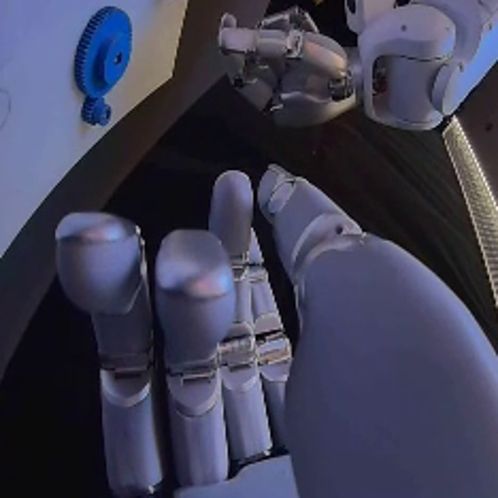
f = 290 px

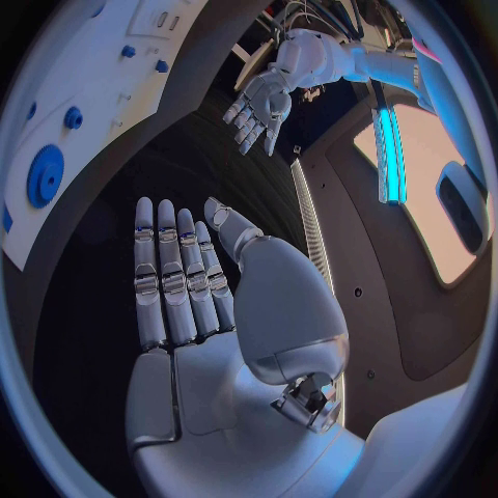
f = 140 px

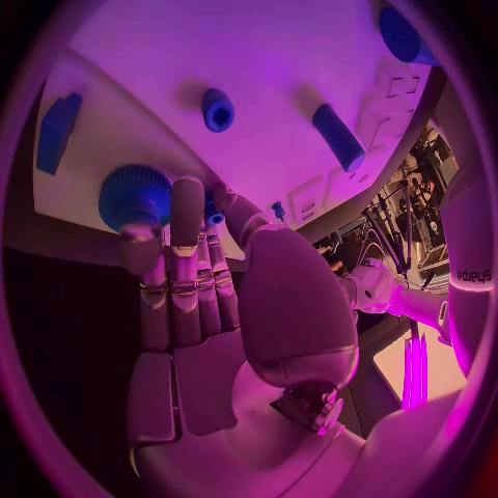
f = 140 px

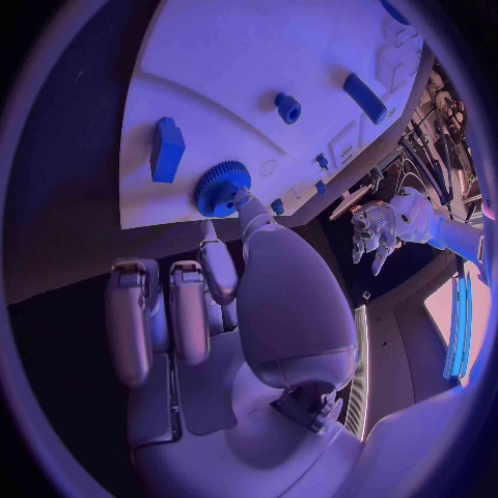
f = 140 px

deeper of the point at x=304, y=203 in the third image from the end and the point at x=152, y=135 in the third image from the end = the point at x=304, y=203 in the third image from the end
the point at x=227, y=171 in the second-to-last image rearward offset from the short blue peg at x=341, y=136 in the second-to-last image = 4 cm
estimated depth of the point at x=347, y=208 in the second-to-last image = 36 cm
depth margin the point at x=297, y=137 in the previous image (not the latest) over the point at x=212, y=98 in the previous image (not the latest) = 5 cm
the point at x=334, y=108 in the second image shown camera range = 197 cm
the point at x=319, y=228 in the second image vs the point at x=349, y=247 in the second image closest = the point at x=349, y=247 in the second image
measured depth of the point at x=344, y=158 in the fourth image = 21 cm
